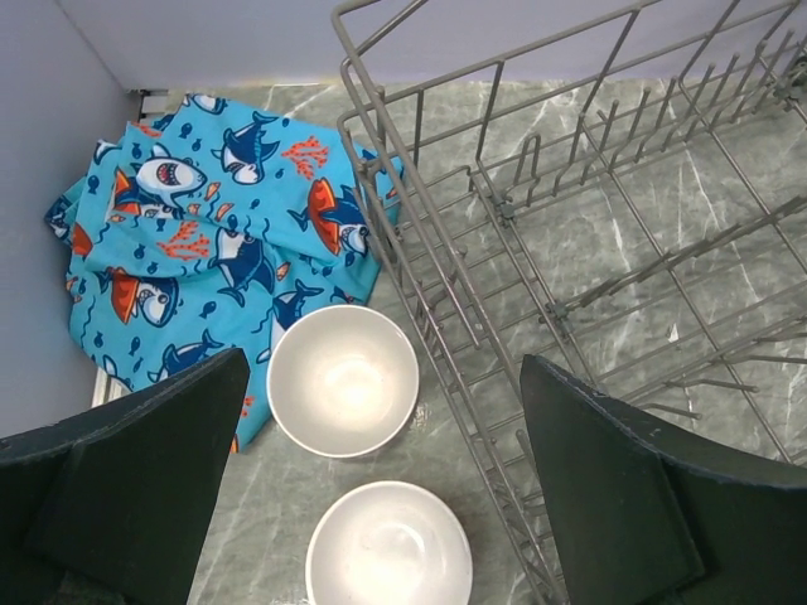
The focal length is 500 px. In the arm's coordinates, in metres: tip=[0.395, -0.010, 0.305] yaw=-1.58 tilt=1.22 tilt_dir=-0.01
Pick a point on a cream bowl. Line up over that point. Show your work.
Cream bowl: pixel (343, 381)
Going straight down, the gripper lands at: (397, 431)
Gap right in the picture: about -0.048 m
Gap up in the picture: about 0.046 m
Picture right, in the arm's axes = (cos(yaw), sin(yaw)) = (cos(-1.58), sin(-1.58)) = (-0.009, -1.000)
Picture up, in the arm's axes = (-sin(yaw), cos(yaw)) = (1.000, -0.009)
Move = gap right * picture right + gap up * picture up = -0.048 * (-0.009, -1.000) + 0.046 * (1.000, -0.009) = (0.046, 0.048) m
Goal = tip + move = (0.395, -0.010) + (0.046, 0.048) = (0.441, 0.038) m
Length of the move = sqrt(0.046^2 + 0.048^2) = 0.066 m
Already lined up (within 0.02 m)? 0.066 >= 0.02, so no
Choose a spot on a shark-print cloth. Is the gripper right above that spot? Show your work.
Shark-print cloth: pixel (189, 240)
Going straight down, the gripper lands at: (397, 431)
Gap right in the picture: about -0.188 m
Gap up in the picture: about 0.164 m
Picture right, in the arm's axes = (cos(yaw), sin(yaw)) = (cos(-1.58), sin(-1.58)) = (-0.009, -1.000)
Picture up, in the arm's axes = (-sin(yaw), cos(yaw)) = (1.000, -0.009)
Move = gap right * picture right + gap up * picture up = -0.188 * (-0.009, -1.000) + 0.164 * (1.000, -0.009) = (0.166, 0.187) m
Goal = tip + move = (0.395, -0.010) + (0.166, 0.187) = (0.561, 0.177) m
Length of the move = sqrt(0.166^2 + 0.187^2) = 0.250 m
Lined up (within 0.02 m)? 0.250 >= 0.02, so no
